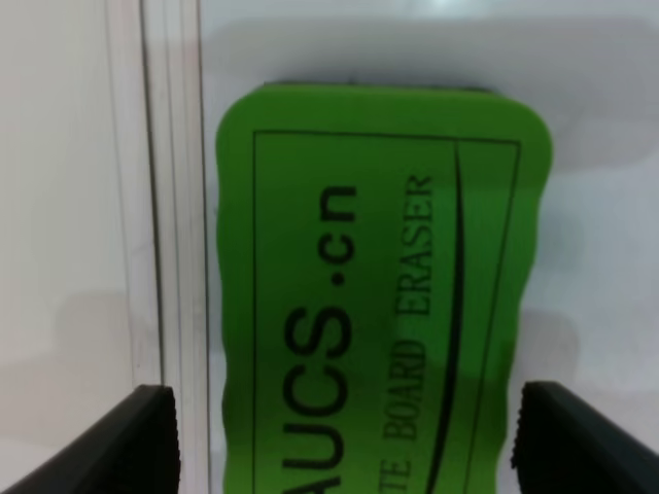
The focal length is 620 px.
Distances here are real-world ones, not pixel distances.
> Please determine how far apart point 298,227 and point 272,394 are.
3.7 centimetres
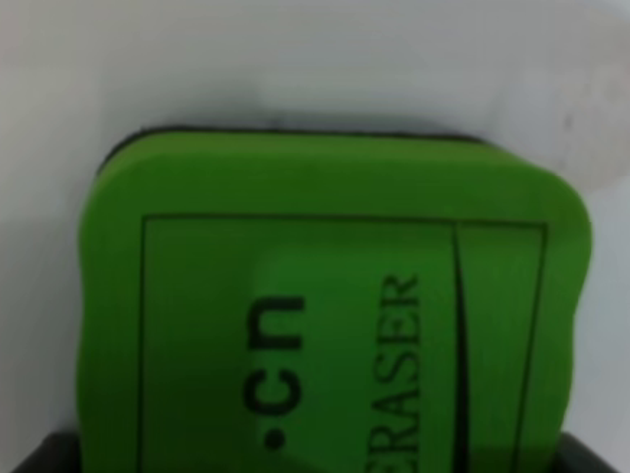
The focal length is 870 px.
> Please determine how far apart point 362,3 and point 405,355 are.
4.9 centimetres
